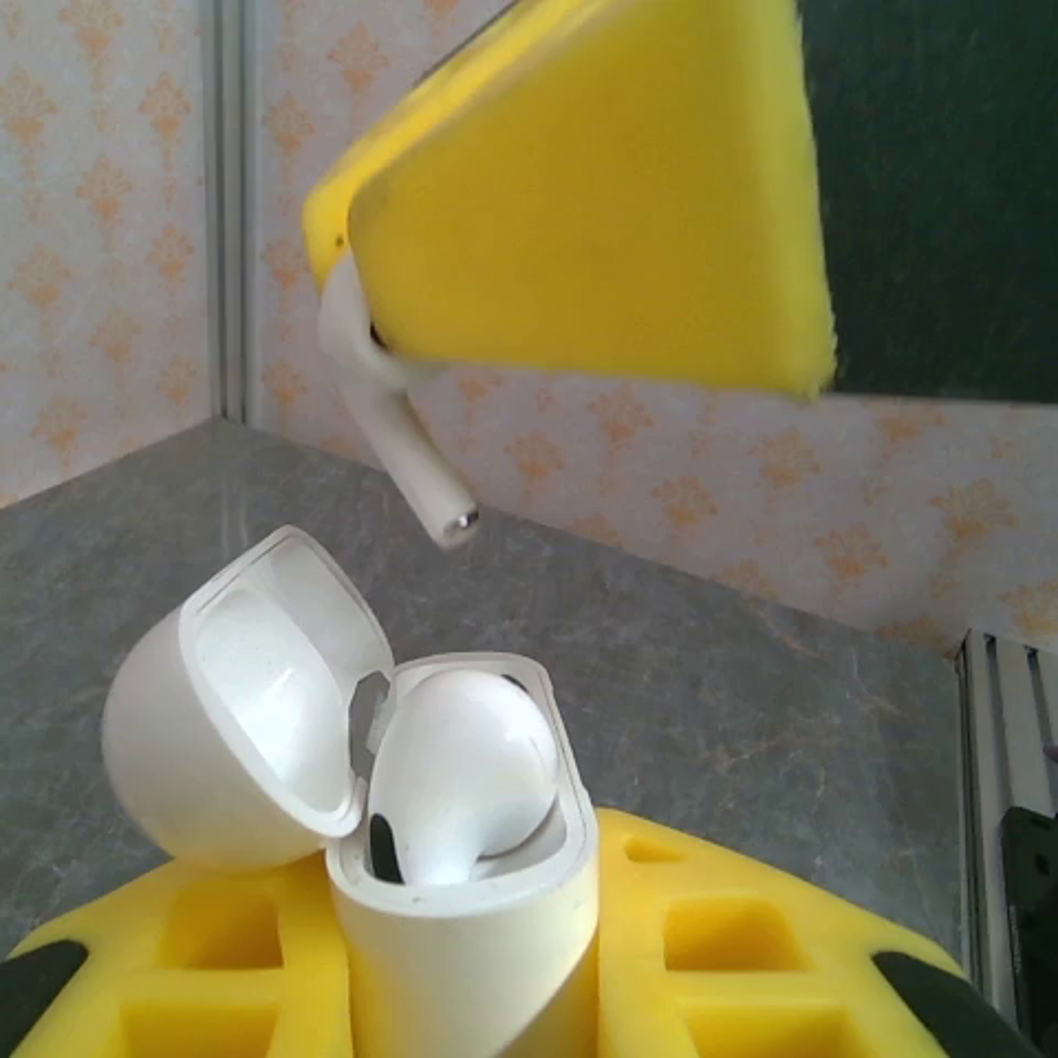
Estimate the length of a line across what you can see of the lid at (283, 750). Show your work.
Physical span ≈ 2.0 cm
Endpoints: (171, 613), (349, 832)
Span in pixels = √((349 − 171)² + (832 − 613)²) = 282 px
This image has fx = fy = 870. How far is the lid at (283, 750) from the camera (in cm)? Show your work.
Depth = focal length × physical span ÷ span in pixels = 870 × 2.0 ÷ 282 = 6.2 cm
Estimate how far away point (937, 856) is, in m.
0.47
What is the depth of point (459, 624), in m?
0.61
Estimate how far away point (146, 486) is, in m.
0.74
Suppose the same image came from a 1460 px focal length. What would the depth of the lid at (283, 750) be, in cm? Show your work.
Depth = focal length × physical span ÷ span in pixels = 1460 × 2.0 ÷ 282 = 10.4 cm
